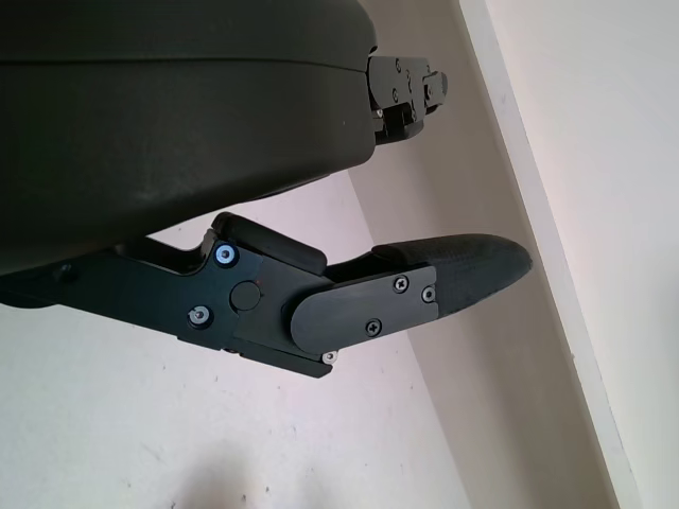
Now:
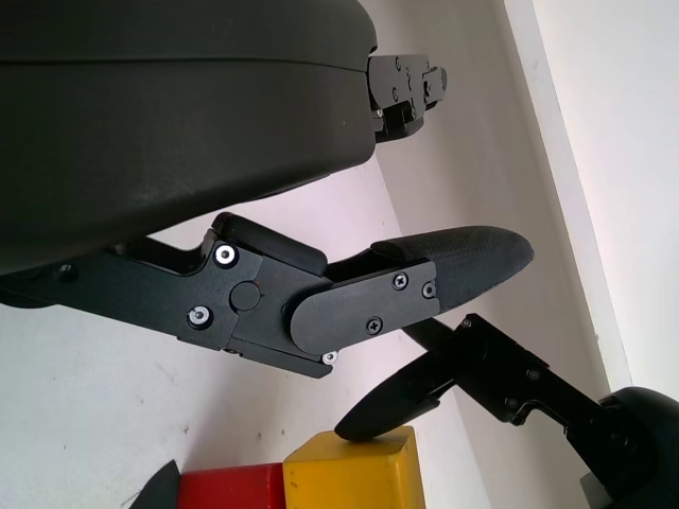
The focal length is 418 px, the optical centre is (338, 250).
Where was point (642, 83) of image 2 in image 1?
[604, 115]
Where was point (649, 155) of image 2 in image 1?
[614, 182]
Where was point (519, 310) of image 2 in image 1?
[498, 332]
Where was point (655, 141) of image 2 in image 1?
[618, 169]
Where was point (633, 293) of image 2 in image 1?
[606, 313]
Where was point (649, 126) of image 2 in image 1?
[613, 155]
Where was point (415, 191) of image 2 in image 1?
[394, 220]
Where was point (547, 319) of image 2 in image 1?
[526, 340]
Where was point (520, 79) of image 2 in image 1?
[489, 112]
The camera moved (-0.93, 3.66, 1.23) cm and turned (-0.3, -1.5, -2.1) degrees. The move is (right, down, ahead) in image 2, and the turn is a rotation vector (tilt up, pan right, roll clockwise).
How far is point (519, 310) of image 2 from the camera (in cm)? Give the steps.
Match in image 1: (498, 332)
Lens distortion: small
Corrected for the turn = (498, 332) rotated by (0.3, 1.5, 2.1) degrees = (507, 337)
Disparity in y = 337 - 310 = 27 px
Pixels from centre = 337 - 250 = 87 px
Depth = (focal length * move down - pixels from centre * move ahead) / disparity = (418 * 3.66 - 87 * 1.23) / 27 = (1529.88 - 107.01) / 27 = 1422.87 / 27 = 52.7 cm
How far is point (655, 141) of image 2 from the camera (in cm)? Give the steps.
Match in image 1: (618, 169)
Lens distortion: small
Corrected for the turn = (618, 169) rotated by (0.3, 1.5, 2.1) degrees = (637, 176)
Disparity in y = 176 - 141 = 35 px
Pixels from centre = 176 - 250 = -74 px
Depth = (focal length * move down - pixels from centre * move ahead) / disparity = (418 * 3.66 - (-74) * 1.23) / 35 = (1529.88 - (-91.02)) / 35 = 1620.9 / 35 = 46.3 cm
